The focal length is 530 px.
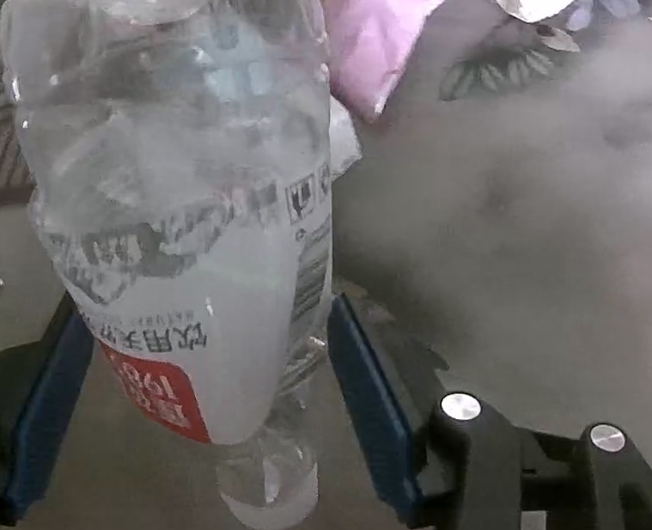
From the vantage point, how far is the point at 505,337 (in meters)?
0.187

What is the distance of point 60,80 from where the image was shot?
0.226 feet

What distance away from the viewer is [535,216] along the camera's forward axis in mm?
199

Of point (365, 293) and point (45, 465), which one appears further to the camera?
point (365, 293)

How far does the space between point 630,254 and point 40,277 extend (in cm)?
27.2

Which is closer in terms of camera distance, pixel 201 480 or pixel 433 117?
pixel 201 480

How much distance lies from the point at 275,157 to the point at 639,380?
0.537ft

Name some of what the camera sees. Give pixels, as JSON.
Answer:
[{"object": "crushed clear bottle", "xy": [182, 186]}]

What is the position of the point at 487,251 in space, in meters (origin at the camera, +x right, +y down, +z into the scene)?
(0.063, -0.004, 0.200)

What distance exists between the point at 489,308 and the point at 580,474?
12.0 cm

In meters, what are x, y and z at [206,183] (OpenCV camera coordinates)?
(-0.018, -0.012, 0.079)

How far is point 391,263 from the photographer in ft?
0.679

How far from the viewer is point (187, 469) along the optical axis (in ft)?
0.636

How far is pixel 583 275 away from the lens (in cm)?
18.6

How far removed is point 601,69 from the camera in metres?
0.212

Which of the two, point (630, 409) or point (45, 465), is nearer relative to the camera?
point (45, 465)

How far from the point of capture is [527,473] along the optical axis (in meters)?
0.077

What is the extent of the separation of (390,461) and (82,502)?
17.4 cm
